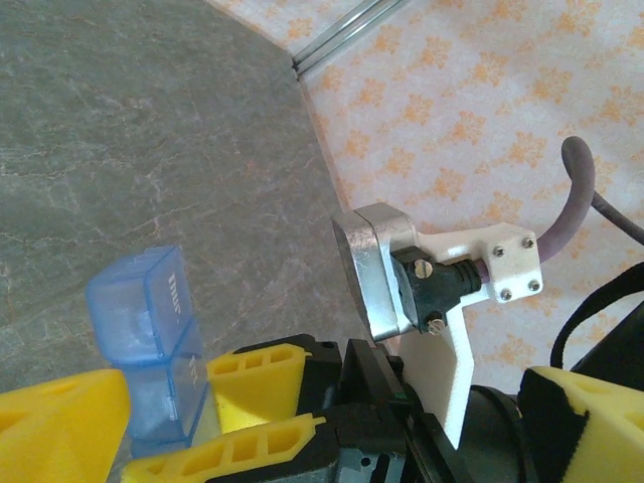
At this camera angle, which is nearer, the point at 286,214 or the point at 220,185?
the point at 220,185

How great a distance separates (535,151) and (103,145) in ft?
1.85

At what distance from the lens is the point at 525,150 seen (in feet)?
1.92

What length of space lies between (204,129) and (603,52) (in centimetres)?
53.7

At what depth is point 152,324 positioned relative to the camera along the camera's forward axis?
114mm

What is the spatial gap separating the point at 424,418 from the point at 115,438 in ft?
0.31

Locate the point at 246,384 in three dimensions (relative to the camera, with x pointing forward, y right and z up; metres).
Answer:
(0.162, -0.029, -0.059)

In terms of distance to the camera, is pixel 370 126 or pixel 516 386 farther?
pixel 370 126

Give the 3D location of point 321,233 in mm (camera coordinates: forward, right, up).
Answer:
(580, 6, 12)

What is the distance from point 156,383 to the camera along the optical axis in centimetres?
11.9

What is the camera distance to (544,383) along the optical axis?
8.3 cm

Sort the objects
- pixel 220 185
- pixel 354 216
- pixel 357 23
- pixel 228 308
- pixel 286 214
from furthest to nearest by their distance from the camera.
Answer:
pixel 357 23 → pixel 286 214 → pixel 220 185 → pixel 228 308 → pixel 354 216

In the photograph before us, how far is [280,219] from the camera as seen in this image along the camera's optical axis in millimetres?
510

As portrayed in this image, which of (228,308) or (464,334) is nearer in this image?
(464,334)

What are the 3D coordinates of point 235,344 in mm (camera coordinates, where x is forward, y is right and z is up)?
(378, -78, -98)

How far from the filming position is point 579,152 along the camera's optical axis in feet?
0.52

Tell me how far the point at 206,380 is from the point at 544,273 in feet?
1.86

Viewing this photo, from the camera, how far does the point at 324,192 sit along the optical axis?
0.64 meters

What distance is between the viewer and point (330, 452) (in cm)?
11.4

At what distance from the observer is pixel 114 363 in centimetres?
11.7

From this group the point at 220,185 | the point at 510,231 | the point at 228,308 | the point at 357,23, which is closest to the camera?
the point at 510,231

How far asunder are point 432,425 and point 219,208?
1.128 feet

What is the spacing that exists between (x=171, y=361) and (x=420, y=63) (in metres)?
0.68
